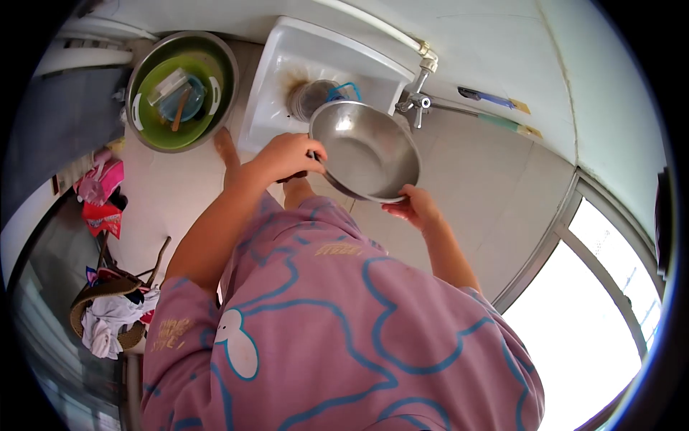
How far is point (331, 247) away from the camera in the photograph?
0.839ft

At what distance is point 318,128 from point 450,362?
0.468 m

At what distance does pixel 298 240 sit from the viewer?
28.7 cm

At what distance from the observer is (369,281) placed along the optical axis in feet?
0.688

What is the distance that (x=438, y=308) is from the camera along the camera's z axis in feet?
0.597

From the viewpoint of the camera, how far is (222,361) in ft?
0.373

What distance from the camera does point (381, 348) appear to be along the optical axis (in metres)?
0.159

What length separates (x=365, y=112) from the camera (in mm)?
506

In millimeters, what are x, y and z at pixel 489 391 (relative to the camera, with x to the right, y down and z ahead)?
(130, 142, 108)

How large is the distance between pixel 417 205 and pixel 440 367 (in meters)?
0.334

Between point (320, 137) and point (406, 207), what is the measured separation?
248 millimetres

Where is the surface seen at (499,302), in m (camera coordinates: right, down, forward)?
(0.544, 0.267, 0.546)

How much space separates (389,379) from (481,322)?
0.114 m

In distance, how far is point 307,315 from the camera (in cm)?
16.1

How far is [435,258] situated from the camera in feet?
1.273

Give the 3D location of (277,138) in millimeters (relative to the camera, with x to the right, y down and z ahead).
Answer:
(-97, -140, 341)

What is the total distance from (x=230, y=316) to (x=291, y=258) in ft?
0.345
